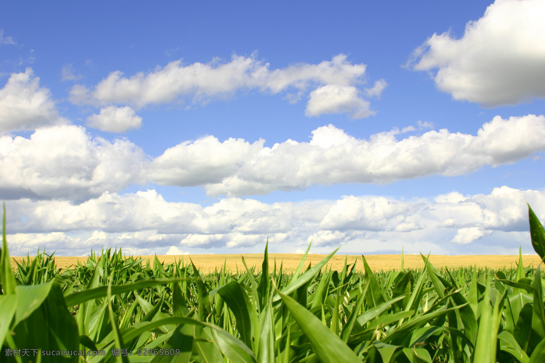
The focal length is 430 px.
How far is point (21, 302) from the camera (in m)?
1.22
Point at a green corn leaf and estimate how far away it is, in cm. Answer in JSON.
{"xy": [115, 290], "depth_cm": 130.2}
